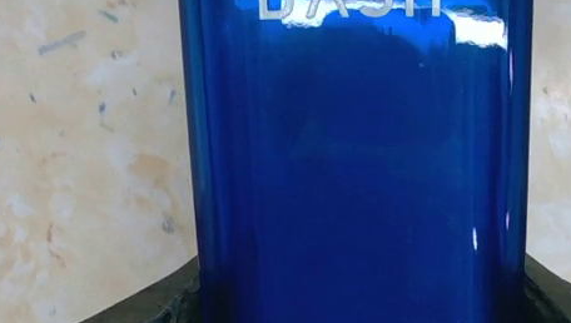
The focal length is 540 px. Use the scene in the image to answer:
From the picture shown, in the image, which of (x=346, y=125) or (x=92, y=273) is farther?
(x=92, y=273)

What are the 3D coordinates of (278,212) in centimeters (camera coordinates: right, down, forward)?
(-0.1, 0.9, 9.3)

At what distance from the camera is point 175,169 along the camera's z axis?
0.831 ft

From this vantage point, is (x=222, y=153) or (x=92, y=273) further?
(x=92, y=273)

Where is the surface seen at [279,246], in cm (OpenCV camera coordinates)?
(-0.1, 1.5, 9.4)

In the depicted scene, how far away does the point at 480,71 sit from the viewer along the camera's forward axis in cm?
8.5

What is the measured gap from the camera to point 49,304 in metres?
0.258

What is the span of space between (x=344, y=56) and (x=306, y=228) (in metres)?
0.029

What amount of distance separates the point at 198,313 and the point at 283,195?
2.7cm

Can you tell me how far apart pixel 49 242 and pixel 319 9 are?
0.217 m

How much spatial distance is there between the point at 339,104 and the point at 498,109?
0.026m

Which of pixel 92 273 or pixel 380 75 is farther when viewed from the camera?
pixel 92 273

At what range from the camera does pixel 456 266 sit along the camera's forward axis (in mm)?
90

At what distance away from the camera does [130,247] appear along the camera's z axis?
253 millimetres

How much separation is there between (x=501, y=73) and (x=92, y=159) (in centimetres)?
21.7

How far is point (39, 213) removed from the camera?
0.872 ft

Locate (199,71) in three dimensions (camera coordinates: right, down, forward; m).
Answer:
(-0.014, -0.015, 0.093)

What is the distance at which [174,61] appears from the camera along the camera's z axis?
10.27 inches

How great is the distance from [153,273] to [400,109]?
7.39 inches

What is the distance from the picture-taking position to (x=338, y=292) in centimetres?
9.3

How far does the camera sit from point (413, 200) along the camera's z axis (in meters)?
0.090
